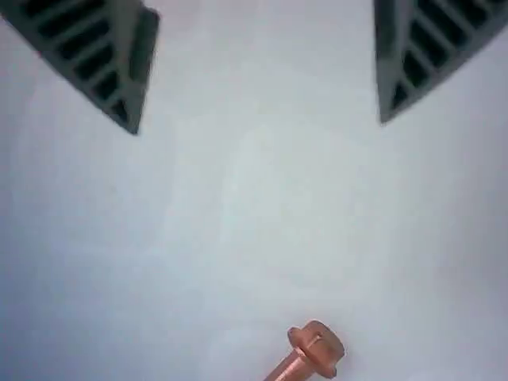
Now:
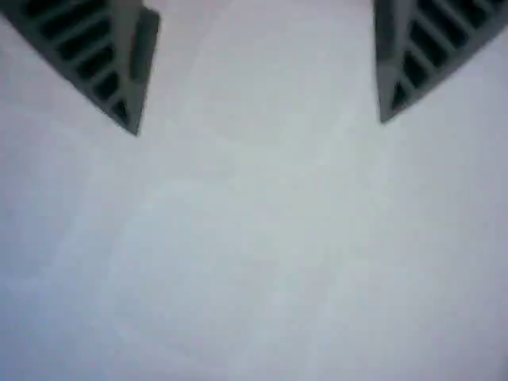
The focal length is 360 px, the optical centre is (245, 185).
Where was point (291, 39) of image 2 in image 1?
[230, 84]
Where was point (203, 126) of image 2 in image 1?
[161, 171]
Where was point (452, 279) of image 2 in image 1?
[436, 289]
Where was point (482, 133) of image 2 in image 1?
[422, 139]
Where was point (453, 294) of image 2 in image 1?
[442, 306]
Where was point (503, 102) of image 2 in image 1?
[433, 109]
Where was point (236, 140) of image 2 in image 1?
[194, 179]
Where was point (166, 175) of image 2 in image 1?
[130, 223]
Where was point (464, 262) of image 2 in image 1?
[443, 269]
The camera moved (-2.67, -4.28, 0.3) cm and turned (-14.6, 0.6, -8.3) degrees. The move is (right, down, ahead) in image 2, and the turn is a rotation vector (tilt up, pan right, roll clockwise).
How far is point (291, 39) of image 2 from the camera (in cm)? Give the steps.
Match in image 1: (230, 84)
Lens distortion: small
With the camera's turn undone = (230, 84) rotated by (14.6, -0.6, 8.3) degrees = (248, -26)
Disparity in y = -26 - 39 = -65 px
Pixels from centre = -26 - 185 = -211 px
Depth = (focal length × move down - pixels from centre × move ahead) / disparity = (360 × (-4.28) - (-211) × 0.3) / (-65) = (-1540.8 - (-63.3)) / (-65) = -1477.5 / (-65) = 22.7 cm
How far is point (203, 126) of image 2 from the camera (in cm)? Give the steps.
Match in image 1: (161, 171)
Lens distortion: small
With the camera's turn undone = (161, 171) rotated by (14.6, -0.6, 8.3) degrees = (163, 63)
Disparity in y = 63 - 126 = -63 px
Pixels from centre = 63 - 185 = -122 px
Depth = (focal length × move down - pixels from centre × move ahead) / disparity = (360 × (-4.28) - (-122) × 0.3) / (-63) = (-1540.8 - (-36.6)) / (-63) = -1504.2 / (-63) = 23.9 cm
